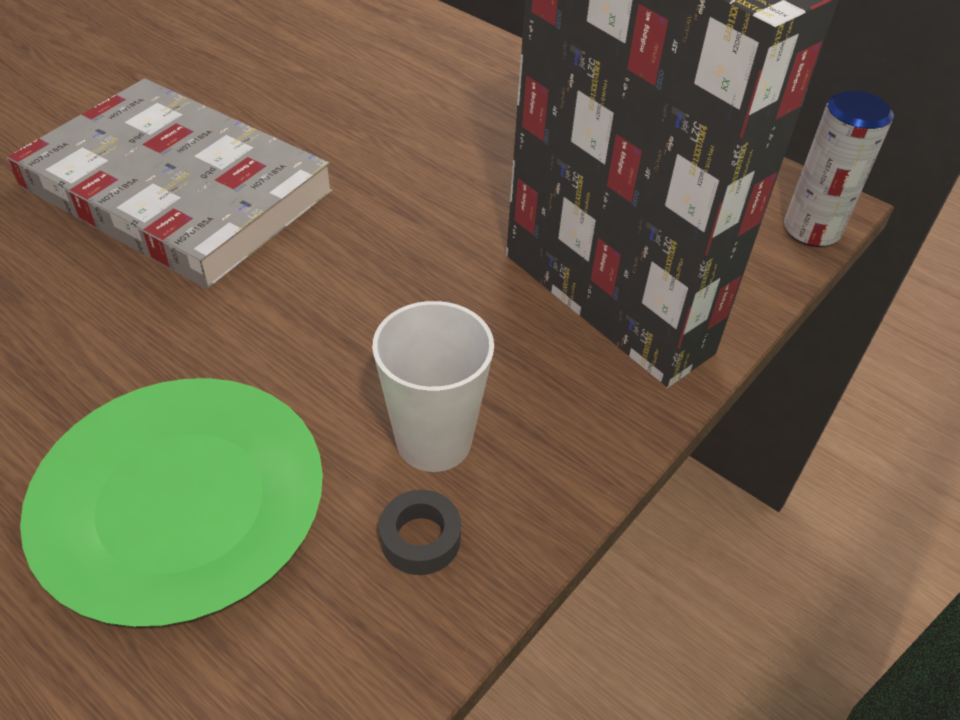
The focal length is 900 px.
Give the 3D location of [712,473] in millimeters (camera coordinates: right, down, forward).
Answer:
(436, 213, 1680)

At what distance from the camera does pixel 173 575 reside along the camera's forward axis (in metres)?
0.577

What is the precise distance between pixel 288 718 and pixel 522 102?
17.95 inches

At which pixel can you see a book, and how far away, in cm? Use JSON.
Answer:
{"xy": [173, 179], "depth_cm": 80.3}

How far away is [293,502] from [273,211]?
0.980 ft

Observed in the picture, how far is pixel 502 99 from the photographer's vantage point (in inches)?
38.04

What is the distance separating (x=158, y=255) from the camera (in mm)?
769

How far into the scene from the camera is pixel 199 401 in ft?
2.172

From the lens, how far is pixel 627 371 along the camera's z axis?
71.3 centimetres

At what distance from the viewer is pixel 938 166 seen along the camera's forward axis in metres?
1.076

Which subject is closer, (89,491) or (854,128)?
(89,491)

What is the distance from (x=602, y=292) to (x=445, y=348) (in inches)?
5.98

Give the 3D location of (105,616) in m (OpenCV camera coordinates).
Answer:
(-0.227, 0.156, 0.544)

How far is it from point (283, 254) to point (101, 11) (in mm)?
502

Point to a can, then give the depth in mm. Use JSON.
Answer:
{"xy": [837, 167], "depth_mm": 754}

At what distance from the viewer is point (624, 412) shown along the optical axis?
0.685 meters

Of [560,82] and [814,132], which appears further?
[814,132]

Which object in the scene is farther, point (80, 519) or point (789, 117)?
point (80, 519)

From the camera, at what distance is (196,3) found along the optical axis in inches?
42.61
